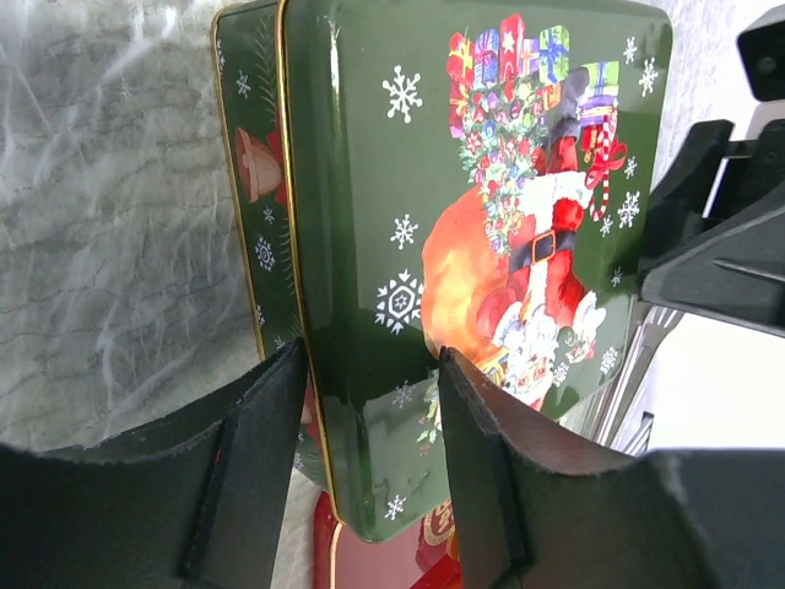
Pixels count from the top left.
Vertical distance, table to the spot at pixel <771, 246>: 4.9 inches.
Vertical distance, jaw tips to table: 1.8 inches.
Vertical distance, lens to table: 5.6 inches.
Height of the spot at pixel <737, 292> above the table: 4.7 inches.
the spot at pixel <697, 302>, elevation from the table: 4.3 inches.
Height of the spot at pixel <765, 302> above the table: 5.1 inches.
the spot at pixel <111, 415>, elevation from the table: 0.0 inches.
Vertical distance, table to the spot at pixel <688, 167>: 3.1 inches.
